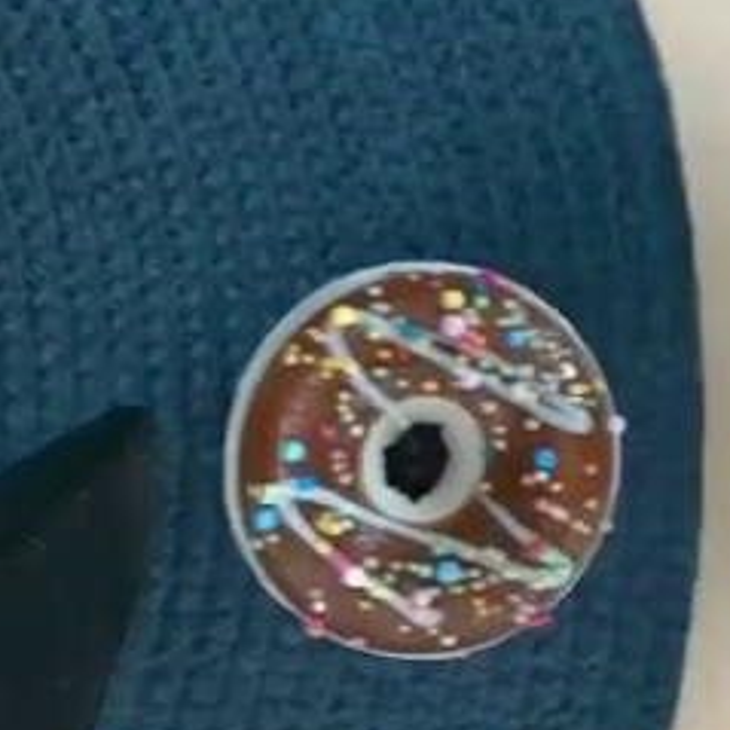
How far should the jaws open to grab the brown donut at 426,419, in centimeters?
4.7 cm
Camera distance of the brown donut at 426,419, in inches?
4.7 in
